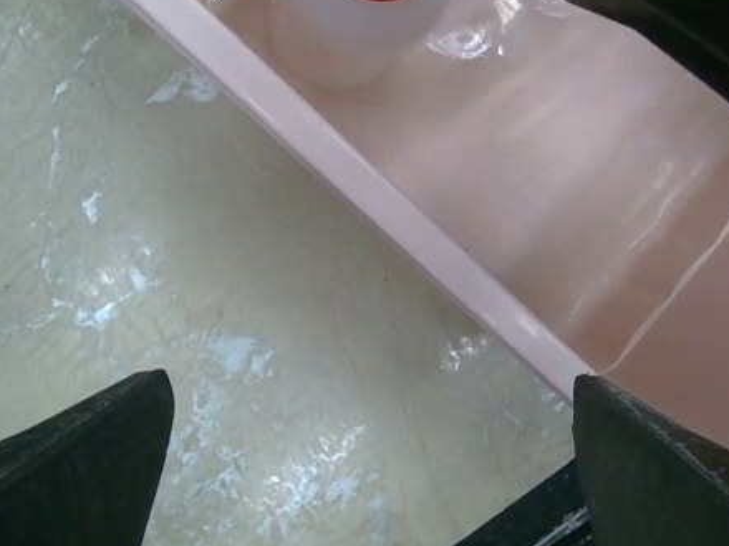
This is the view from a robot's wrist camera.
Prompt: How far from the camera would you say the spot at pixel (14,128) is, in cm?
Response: 30.9

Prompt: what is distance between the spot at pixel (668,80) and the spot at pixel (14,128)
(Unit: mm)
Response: 307

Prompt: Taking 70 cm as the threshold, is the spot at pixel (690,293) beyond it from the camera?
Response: no

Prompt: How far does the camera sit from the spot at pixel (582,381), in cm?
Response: 13.7

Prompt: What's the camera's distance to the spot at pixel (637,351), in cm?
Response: 33.6

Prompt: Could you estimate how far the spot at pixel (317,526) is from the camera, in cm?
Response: 35.5

